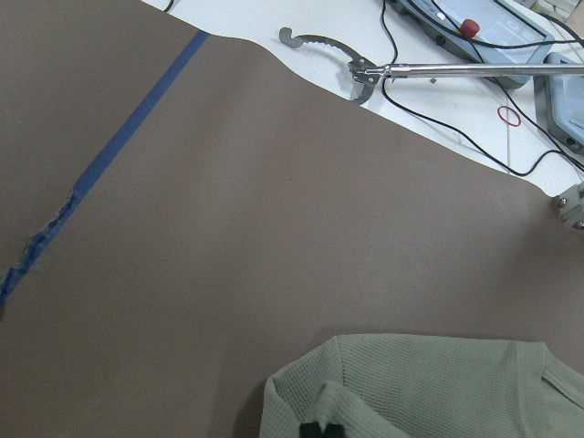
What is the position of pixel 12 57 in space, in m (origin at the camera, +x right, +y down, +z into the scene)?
(-0.200, -0.117, 0.301)

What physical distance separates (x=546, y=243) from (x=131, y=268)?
0.346 metres

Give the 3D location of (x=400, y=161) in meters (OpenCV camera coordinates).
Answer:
(0.095, -0.052, 0.373)

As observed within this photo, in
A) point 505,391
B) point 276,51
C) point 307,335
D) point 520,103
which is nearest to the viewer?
point 307,335

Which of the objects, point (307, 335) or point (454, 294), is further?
point (454, 294)

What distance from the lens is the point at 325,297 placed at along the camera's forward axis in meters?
0.281

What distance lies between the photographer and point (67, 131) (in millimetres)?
284

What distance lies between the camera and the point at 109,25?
34.7 centimetres

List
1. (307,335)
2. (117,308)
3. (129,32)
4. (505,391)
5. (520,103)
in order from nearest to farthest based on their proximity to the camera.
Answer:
(117,308) < (307,335) < (505,391) < (129,32) < (520,103)

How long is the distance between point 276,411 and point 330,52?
51.7 cm

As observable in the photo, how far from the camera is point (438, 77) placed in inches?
24.02

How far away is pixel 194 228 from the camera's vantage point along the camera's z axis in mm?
278

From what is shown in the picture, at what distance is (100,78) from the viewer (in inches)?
12.44

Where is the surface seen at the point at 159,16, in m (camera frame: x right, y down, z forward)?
(-0.117, -0.179, 0.371)

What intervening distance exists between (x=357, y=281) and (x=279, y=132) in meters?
0.136

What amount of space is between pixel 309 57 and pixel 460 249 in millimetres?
363

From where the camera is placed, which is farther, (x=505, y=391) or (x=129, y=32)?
(x=129, y=32)

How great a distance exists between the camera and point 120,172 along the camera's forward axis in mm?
282

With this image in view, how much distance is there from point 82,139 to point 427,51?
1.922 ft

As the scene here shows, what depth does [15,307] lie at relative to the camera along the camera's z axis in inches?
8.72

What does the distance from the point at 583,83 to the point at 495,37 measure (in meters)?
0.185

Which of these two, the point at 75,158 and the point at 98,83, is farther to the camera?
the point at 98,83

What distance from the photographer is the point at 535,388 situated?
29.6cm
